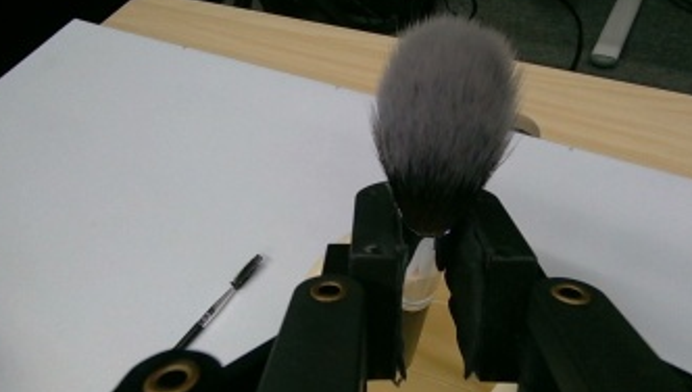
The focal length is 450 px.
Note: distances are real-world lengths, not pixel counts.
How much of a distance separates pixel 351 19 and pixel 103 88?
1.081 meters

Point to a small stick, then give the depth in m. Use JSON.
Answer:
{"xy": [219, 305], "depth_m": 0.302}

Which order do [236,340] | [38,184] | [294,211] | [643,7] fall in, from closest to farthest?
[236,340] < [294,211] < [38,184] < [643,7]

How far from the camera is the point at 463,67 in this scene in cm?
7.3

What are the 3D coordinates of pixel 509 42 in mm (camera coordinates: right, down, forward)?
(490, -459, 1312)

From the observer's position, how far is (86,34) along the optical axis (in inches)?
21.64

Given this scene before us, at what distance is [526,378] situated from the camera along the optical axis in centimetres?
7.1

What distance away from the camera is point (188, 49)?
1.580 ft

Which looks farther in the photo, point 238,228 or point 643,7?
point 643,7

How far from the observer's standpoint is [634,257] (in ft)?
0.830

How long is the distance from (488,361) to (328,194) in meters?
0.258

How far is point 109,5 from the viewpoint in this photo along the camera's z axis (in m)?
0.980

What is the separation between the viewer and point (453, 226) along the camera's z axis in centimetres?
8.9

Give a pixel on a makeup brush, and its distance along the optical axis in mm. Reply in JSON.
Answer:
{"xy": [447, 117], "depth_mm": 74}

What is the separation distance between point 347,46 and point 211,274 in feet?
0.864

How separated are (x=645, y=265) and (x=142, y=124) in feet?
1.368

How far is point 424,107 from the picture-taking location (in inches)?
2.93

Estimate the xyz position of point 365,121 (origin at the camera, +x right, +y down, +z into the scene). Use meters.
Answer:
(0.016, -0.059, 0.362)

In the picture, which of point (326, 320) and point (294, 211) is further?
point (294, 211)
